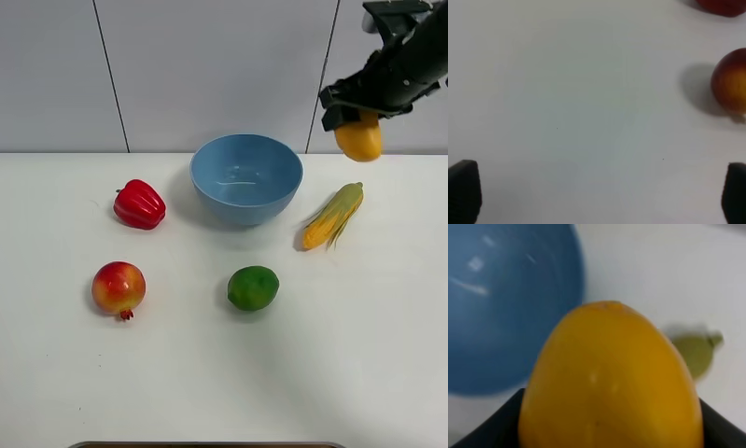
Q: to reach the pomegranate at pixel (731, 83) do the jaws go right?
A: Yes.
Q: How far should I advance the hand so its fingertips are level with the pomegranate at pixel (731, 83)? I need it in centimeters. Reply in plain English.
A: The forward distance from the fingertips along the approach axis to the pomegranate at pixel (731, 83) is 23.4 centimetres.
